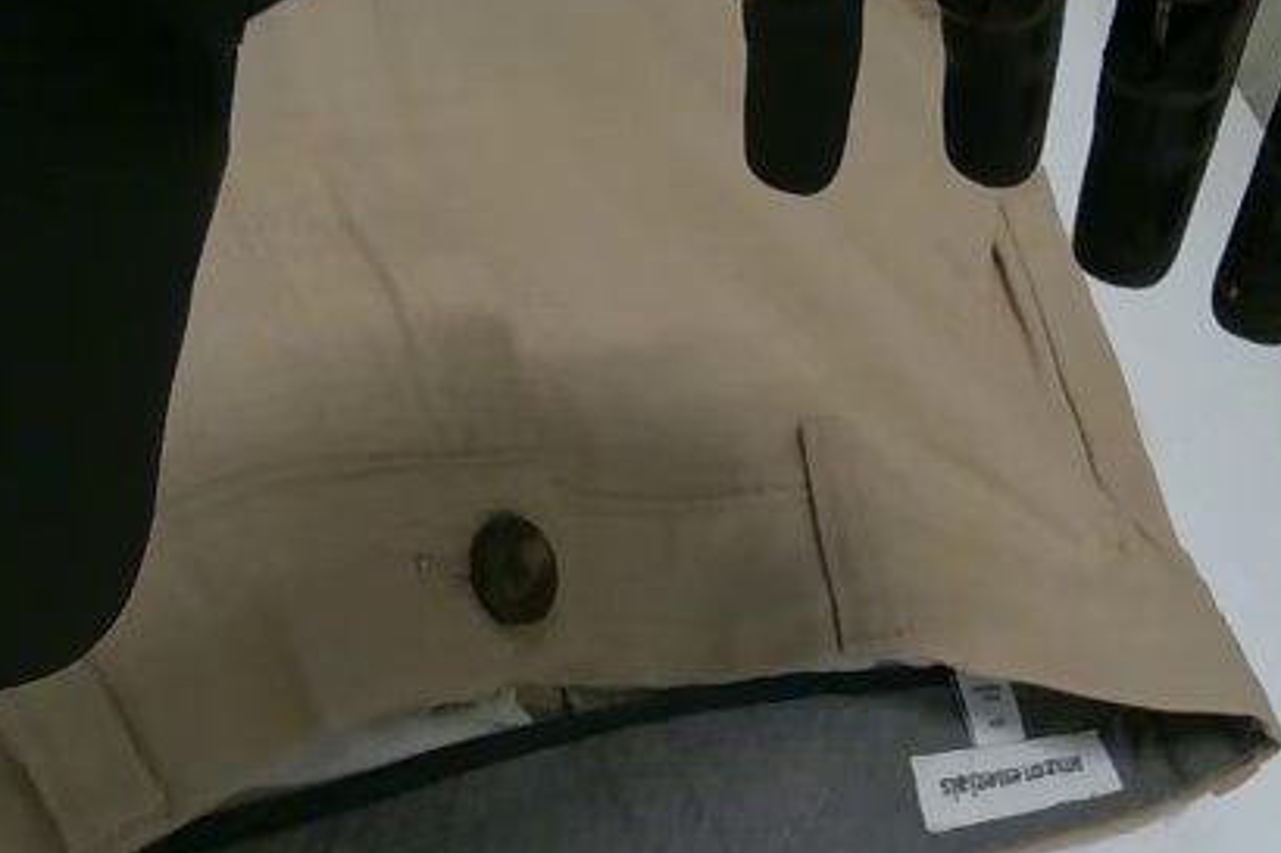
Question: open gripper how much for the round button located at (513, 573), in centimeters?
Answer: about 1.6 cm

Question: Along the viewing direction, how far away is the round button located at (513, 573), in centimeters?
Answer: about 21.4 cm

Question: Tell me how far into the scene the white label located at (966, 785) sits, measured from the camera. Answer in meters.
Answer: about 0.272 m

